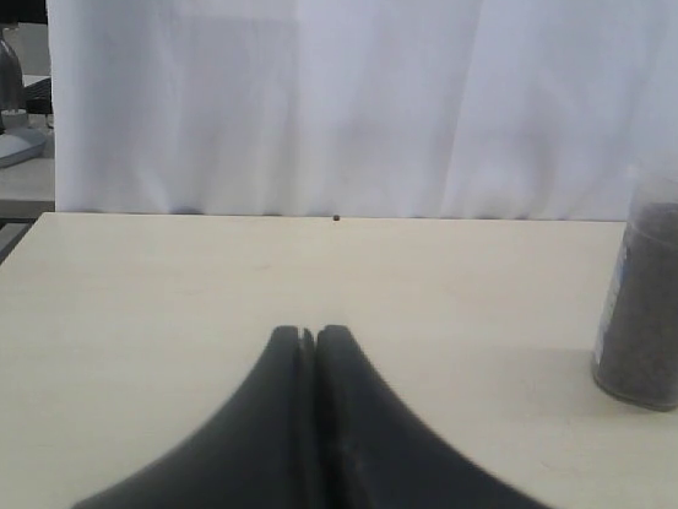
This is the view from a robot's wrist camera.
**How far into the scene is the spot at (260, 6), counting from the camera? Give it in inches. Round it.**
~23 inches

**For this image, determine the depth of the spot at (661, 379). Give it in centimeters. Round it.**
~43 centimeters

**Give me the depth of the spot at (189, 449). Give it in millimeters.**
~70 millimeters

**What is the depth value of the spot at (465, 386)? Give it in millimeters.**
~445 millimeters

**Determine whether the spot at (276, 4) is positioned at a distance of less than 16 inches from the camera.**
no

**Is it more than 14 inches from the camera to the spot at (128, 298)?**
yes

